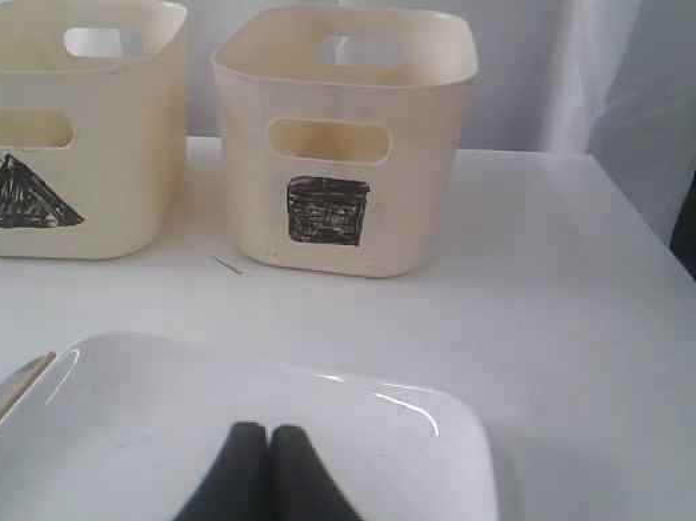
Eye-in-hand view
From the fingertips, the distance to the large white square plate at (111, 455) comes to 27.2 cm.
